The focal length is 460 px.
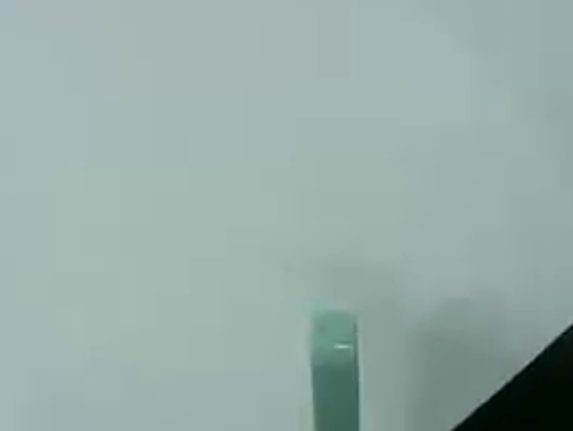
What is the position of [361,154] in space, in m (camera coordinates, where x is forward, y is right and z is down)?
(0.615, 0.099, -0.084)

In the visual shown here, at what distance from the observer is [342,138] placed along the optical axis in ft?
2.016

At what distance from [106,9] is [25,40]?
4.85 inches

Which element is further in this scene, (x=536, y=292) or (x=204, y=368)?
(x=536, y=292)

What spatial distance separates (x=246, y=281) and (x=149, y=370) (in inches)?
5.65

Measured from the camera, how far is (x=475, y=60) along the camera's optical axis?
2.532 ft

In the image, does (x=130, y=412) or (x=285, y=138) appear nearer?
(x=130, y=412)

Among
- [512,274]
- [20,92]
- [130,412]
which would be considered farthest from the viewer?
[512,274]

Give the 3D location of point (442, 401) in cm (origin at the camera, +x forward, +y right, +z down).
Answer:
(51.4, 19.2, 22.6)

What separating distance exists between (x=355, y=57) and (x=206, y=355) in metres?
0.483

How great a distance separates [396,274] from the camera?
56.2cm

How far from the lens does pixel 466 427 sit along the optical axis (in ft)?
1.549

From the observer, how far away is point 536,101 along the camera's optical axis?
30.07 inches

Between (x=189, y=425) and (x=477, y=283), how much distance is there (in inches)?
16.48

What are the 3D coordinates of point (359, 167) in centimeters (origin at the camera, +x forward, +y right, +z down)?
(60.5, 9.5, -6.5)

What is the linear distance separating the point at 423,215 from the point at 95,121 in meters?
0.441

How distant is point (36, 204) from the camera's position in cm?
47.2

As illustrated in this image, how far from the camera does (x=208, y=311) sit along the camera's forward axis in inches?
19.04

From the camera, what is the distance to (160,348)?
455 millimetres

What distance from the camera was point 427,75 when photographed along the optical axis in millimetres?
715

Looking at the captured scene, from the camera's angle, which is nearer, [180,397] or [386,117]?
[180,397]

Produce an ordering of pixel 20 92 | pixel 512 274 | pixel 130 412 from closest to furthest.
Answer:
pixel 130 412, pixel 20 92, pixel 512 274

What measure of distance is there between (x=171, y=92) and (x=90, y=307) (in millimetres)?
281
